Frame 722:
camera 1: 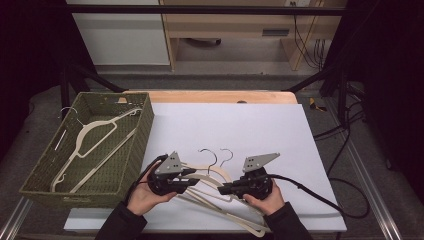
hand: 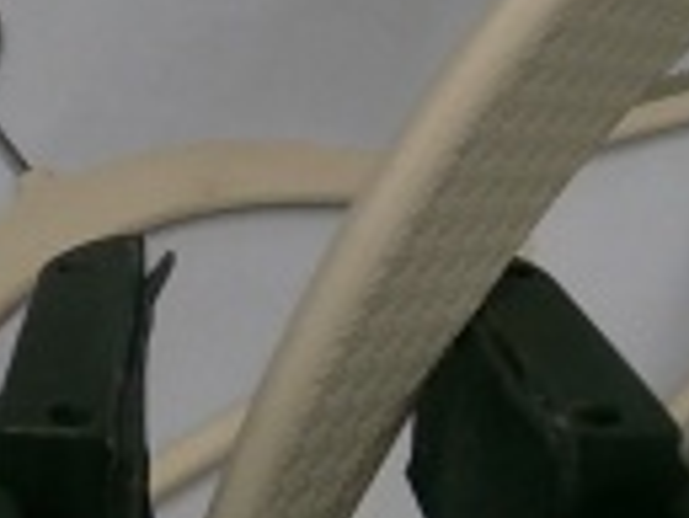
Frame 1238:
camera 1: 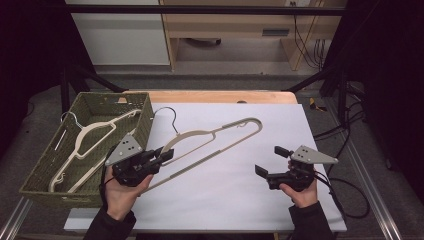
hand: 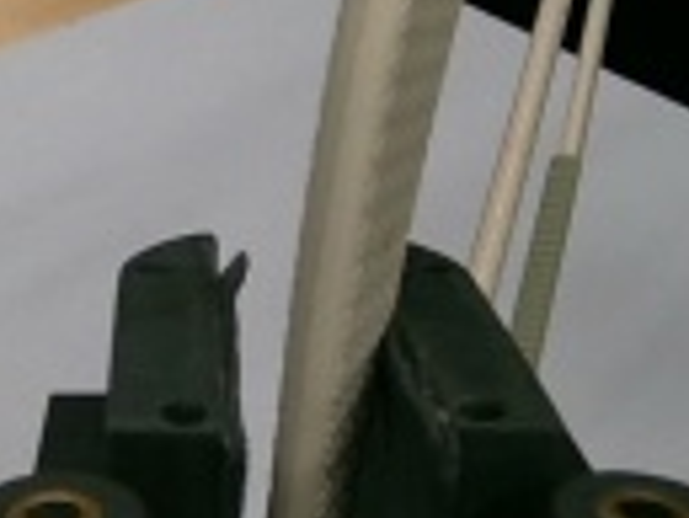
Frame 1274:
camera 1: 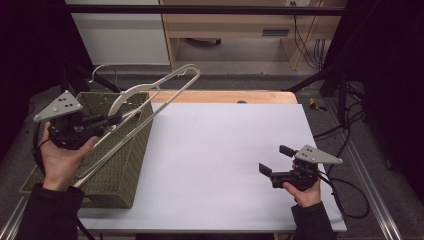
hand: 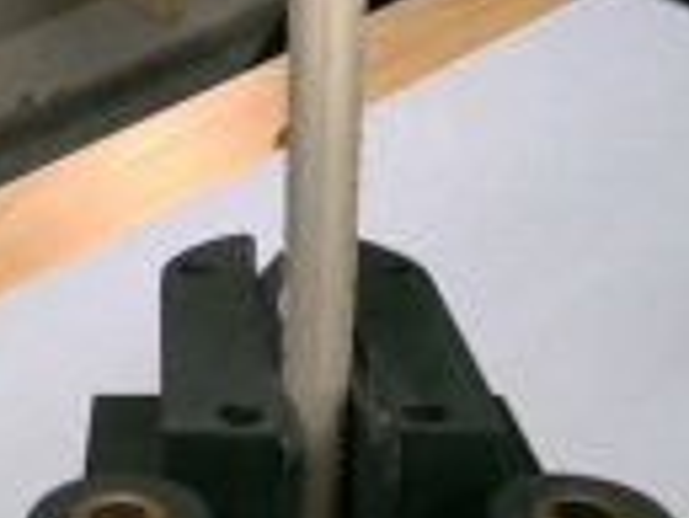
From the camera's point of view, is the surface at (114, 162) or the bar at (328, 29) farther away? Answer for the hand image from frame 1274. The surface at (114, 162) is farther.
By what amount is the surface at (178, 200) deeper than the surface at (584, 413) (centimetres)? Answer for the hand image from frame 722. The surface at (178, 200) is farther by 15.8cm.
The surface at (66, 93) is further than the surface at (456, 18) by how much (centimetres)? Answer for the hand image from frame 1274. By about 96.2cm.
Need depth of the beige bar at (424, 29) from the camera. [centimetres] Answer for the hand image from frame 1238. The beige bar at (424, 29) sits about 8.4cm away.
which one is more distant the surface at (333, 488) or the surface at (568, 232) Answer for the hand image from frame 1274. My answer is the surface at (568, 232).
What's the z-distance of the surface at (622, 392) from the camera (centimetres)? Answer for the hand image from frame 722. Close to 8.4cm.
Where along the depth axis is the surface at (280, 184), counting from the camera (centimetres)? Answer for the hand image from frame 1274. 60.2cm or so.
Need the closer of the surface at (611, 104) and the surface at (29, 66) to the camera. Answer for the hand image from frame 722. That's the surface at (611, 104).
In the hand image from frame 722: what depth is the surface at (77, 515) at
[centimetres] It's 7.7cm away.
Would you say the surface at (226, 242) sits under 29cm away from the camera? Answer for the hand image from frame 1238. no
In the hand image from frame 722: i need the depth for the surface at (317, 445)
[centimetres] About 8.4cm.
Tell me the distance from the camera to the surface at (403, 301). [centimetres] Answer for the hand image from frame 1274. Close to 9.7cm.
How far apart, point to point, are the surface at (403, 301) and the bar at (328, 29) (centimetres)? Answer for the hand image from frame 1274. That's roughly 2.5cm.
